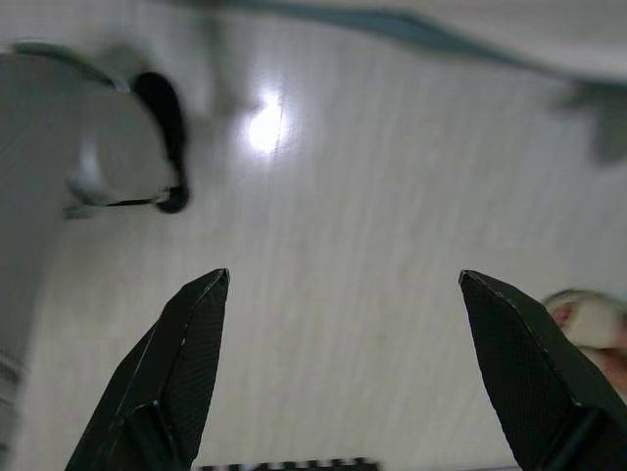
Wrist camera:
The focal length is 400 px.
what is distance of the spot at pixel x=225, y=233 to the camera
I'd say 622 mm.
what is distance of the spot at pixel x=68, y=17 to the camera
I'd say 488 mm.
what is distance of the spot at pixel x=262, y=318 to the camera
I'd say 689 mm.
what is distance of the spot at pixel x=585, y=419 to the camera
I'd say 65 mm.
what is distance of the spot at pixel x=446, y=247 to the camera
I'd say 698 mm.
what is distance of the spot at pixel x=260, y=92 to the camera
I'd say 558 mm.
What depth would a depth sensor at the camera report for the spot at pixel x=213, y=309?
98 mm.
